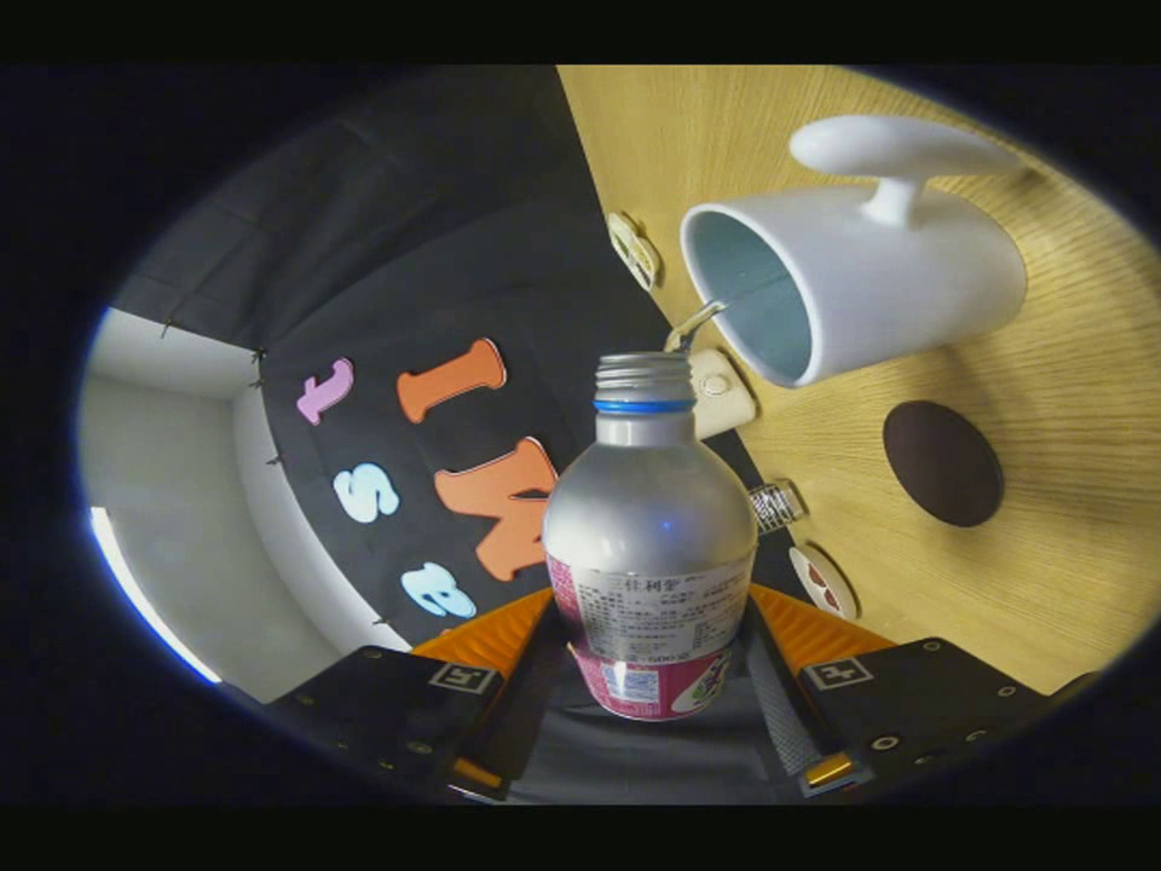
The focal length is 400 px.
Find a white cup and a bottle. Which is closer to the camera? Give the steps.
White cup: pixel (862, 276), depth ≈ 7.1 cm
Bottle: pixel (647, 518), depth ≈ 9.6 cm
Comparison: 7.1 < 9.6
Answer: white cup
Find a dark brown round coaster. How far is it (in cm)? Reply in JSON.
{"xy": [926, 425], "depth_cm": 16.1}
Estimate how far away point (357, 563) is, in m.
0.786
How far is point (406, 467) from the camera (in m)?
0.749
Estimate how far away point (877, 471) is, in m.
0.239
